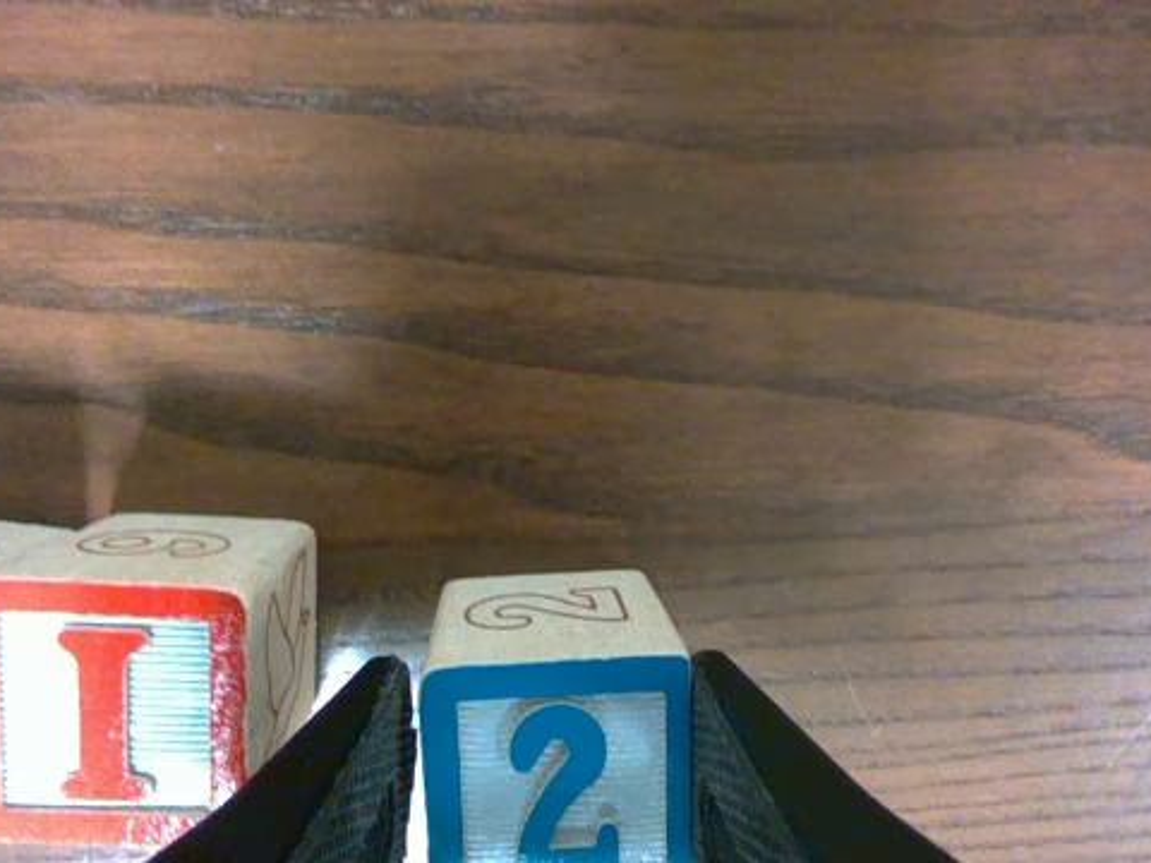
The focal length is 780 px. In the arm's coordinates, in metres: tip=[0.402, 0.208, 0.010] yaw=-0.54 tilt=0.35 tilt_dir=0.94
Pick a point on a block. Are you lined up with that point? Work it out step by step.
Block: at (557, 658)
Going straight down, the gripper lands at: (535, 713)
Error right in the picture ≈ 0.002 m
Error up in the picture ≈ 0.012 m
Picture right, in the arm's axes = (cos(yaw), sin(yaw)) = (cos(-0.54), sin(-0.54)) = (0.858, -0.514)
Picture up, in the arm's axes = (-sin(yaw), cos(yaw)) = (0.514, 0.858)
Move = error right · picture right + error up · picture up = 0.002 · (0.858, -0.514) + 0.012 · (0.514, 0.858) = (0.008, 0.009) m
Target = tip + move = (0.402, 0.208) + (0.008, 0.009) = (0.410, 0.217) m
Length of the move = √(0.008² + 0.009²) = 0.012 m
Lined up (within 0.02 m)? 0.012 < 0.02, so yes
